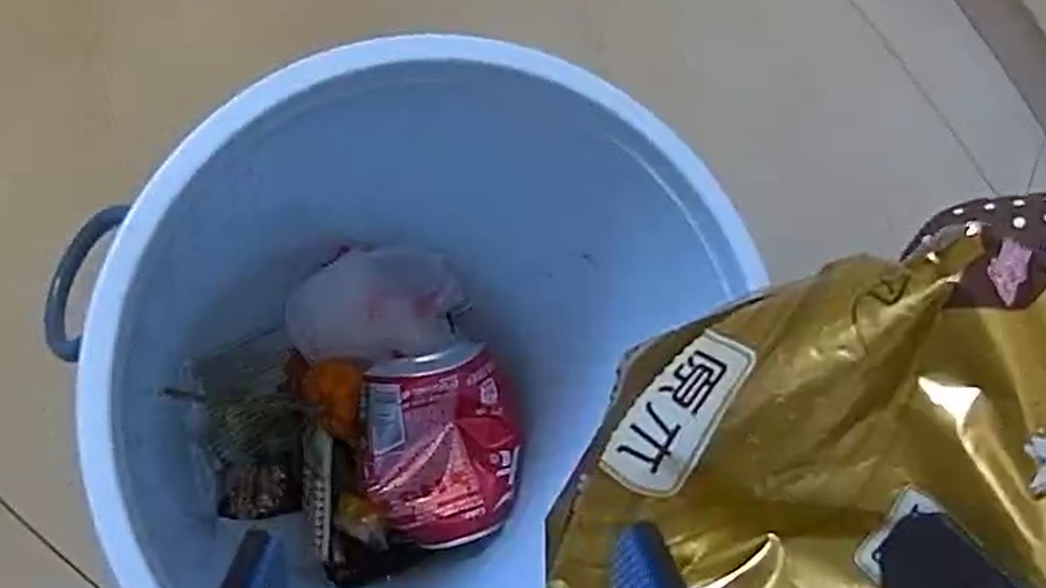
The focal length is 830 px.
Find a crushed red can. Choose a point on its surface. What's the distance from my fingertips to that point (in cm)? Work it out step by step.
Where the fingertips would meet: pixel (444, 554), depth ≈ 13.1 cm
Crushed red can: pixel (442, 439), depth ≈ 44.0 cm
Forward = object depth - fingertip depth = 44.0 - 13.1 = 30.9 cm
Right of the fingertips ≈ -0.2 cm
Down from the fingertips ≈ 1.9 cm
Straight-line distance = sqrt(forward^2 + right^2 + down^2) = sqrt(30.9^2 + (-0.2)^2 + 1.9^2) = 31.0 cm
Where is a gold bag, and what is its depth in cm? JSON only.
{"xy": [959, 372], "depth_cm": 13.5}
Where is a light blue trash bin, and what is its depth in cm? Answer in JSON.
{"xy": [576, 214], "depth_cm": 33.8}
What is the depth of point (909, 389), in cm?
13.9
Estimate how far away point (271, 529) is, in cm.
45.0
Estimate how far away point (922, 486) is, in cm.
13.6
